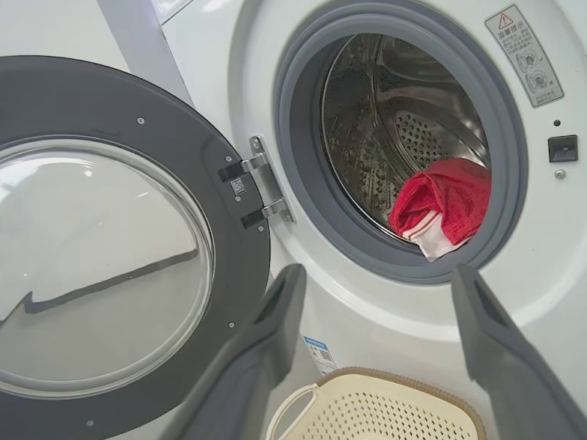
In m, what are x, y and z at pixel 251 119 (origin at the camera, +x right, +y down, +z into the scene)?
(-0.055, -0.138, 0.518)

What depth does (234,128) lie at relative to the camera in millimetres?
530

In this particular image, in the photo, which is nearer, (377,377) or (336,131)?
(377,377)

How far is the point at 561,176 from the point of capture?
0.872ft

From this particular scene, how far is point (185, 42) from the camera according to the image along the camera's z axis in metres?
0.50

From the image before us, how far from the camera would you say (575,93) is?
0.764 feet

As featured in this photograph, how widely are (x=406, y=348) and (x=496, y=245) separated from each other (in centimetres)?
22.8

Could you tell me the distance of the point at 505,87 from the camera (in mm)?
271

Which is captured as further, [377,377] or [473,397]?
[377,377]

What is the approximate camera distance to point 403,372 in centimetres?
53.0

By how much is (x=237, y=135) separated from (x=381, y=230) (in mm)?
248

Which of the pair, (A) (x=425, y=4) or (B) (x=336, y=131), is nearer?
(A) (x=425, y=4)

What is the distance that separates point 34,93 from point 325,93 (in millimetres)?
315

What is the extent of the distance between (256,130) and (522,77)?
351 millimetres

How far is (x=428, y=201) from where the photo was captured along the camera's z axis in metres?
0.48

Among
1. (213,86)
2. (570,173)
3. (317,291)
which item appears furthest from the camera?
(317,291)

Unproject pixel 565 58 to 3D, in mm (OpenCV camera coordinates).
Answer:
(194, -117, 227)

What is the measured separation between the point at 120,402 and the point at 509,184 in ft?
1.67

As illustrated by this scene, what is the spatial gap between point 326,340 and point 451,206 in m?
0.34

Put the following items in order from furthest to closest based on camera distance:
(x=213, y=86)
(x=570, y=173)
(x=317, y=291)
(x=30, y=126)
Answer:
(x=317, y=291), (x=213, y=86), (x=30, y=126), (x=570, y=173)

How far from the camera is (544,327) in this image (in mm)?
322

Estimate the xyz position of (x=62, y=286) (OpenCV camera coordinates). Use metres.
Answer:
(-0.245, 0.072, 0.443)

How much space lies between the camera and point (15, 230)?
16.68 inches
